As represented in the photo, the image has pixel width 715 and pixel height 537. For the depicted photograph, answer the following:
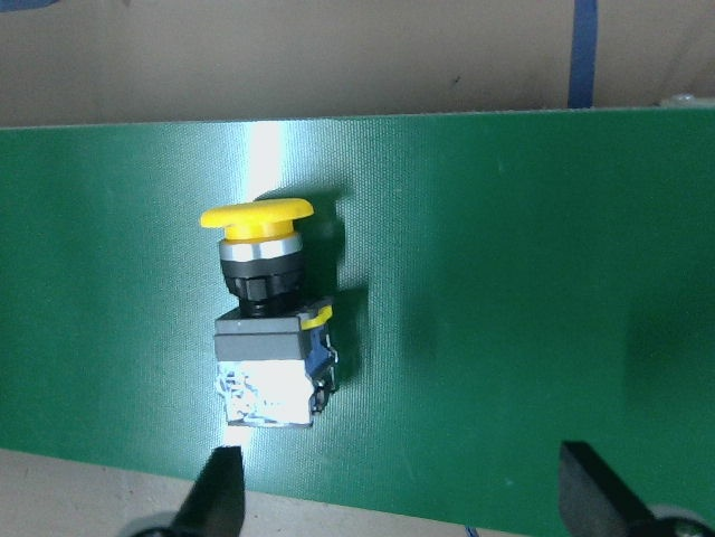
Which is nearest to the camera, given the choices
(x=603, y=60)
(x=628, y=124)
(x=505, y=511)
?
(x=628, y=124)

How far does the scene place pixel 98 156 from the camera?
216 mm

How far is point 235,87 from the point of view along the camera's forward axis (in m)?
0.268

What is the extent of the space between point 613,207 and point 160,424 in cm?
19.6

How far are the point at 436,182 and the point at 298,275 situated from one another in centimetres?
5.8

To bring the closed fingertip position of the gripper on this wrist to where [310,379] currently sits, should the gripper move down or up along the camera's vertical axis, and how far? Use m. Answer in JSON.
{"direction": "up", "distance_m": 0.022}

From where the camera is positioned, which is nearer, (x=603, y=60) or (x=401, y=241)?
(x=401, y=241)

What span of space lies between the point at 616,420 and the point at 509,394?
3.5cm

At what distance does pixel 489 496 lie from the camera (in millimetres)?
189

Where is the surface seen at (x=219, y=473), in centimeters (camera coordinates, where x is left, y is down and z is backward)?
(3.4, 5.0, -12.7)

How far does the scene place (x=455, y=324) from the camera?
187 mm

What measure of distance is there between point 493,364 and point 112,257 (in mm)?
161

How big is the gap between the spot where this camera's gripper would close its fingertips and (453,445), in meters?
0.039

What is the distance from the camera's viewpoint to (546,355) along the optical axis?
0.180m

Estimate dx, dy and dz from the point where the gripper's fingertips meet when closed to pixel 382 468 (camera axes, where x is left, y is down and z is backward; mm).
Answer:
(3, 19, -39)

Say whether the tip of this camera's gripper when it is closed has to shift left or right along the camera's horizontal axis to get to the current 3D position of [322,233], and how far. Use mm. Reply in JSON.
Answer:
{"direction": "left", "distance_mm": 26}

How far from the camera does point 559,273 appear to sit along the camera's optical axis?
0.176m

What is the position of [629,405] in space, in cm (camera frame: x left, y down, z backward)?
(-9.1, 4.6, -17.5)

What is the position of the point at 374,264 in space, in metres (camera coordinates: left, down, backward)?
(-0.006, -0.001, -0.192)

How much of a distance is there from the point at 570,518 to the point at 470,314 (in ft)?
0.231

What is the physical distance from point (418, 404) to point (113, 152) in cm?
15.9

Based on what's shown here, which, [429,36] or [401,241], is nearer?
[401,241]

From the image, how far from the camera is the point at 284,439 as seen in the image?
208 millimetres

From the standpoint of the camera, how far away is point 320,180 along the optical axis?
193mm

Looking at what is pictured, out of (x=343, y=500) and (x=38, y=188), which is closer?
(x=343, y=500)

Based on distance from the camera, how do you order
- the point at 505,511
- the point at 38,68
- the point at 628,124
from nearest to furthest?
the point at 628,124, the point at 505,511, the point at 38,68

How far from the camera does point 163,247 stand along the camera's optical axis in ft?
0.699
